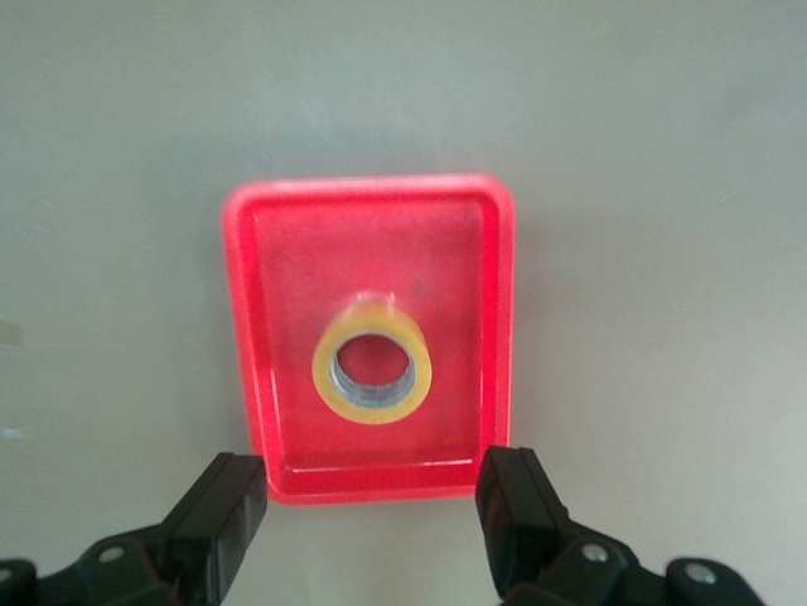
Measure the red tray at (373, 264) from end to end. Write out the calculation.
True size ≈ 33.1 cm
Edge pixels: (366, 178), (378, 498)
Apparent size = √((378 - 366)² + (498 - 178)²) = 320 px
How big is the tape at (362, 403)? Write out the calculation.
True size ≈ 12.0 cm
Edge pixels: (351, 305), (389, 421)
Apparent size = √((389 - 351)² + (421 - 305)²) = 122 px
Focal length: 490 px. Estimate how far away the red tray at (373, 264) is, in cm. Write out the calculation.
Depth = focal length · true size / apparent size = 490 · 33.1 / 320 = 50.7 cm
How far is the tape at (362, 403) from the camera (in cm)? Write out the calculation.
Depth = focal length · true size / apparent size = 490 · 12.0 / 122 = 48.2 cm
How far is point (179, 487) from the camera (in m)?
0.539
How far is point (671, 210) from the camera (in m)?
0.477
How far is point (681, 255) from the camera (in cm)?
49.0
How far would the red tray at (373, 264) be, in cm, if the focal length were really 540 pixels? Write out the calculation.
Depth = focal length · true size / apparent size = 540 · 33.1 / 320 = 55.9 cm
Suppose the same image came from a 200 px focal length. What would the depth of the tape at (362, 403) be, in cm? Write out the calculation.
Depth = focal length · true size / apparent size = 200 · 12.0 / 122 = 19.7 cm
